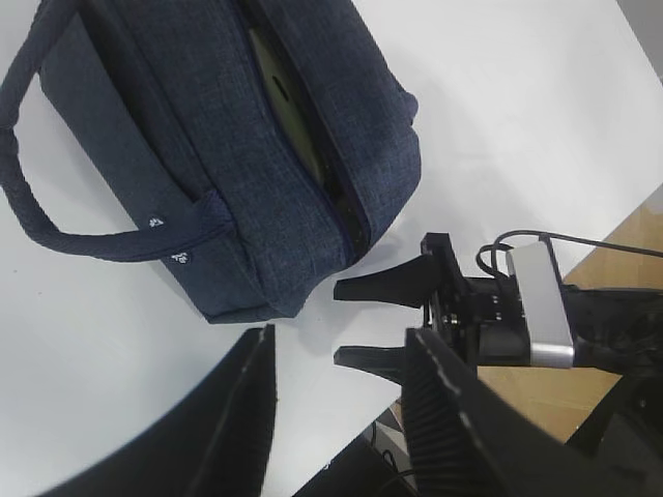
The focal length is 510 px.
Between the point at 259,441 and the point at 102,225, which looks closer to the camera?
the point at 259,441

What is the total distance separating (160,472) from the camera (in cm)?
6.5

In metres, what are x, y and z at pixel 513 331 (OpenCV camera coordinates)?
(0.104, 0.057, 0.293)

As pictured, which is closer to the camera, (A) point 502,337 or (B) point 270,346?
(B) point 270,346

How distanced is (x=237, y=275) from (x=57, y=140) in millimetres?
196

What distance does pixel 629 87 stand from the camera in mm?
615

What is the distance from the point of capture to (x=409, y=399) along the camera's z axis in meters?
0.11

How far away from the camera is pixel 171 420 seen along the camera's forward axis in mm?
79

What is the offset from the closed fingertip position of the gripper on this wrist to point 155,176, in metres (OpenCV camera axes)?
(-0.102, -0.066, 0.168)

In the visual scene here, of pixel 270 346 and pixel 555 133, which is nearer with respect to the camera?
pixel 270 346

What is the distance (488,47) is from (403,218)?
8.50 inches

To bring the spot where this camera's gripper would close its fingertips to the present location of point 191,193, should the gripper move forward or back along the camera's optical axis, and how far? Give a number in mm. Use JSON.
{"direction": "forward", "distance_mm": 155}

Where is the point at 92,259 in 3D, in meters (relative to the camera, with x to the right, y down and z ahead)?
(-0.177, 0.021, 0.381)

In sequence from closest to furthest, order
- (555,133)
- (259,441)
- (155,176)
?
1. (259,441)
2. (155,176)
3. (555,133)

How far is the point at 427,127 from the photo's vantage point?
0.50 meters

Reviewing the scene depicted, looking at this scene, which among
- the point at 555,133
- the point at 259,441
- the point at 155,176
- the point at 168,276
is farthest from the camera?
the point at 555,133

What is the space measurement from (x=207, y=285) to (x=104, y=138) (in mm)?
110

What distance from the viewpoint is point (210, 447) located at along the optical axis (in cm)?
7.1

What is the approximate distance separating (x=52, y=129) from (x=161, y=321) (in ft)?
0.54

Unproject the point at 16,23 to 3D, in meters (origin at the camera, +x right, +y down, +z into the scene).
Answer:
(-0.231, -0.153, 0.376)

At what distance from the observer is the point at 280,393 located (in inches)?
16.63

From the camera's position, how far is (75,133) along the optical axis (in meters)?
0.35

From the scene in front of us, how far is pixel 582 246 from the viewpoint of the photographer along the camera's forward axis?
0.56 meters

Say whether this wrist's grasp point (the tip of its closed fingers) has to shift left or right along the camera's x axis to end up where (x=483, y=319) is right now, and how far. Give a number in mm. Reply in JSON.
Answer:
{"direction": "right", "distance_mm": 84}

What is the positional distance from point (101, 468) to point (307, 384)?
0.38 metres

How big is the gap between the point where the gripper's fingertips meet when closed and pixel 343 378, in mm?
336

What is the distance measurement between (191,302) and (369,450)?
0.43 meters
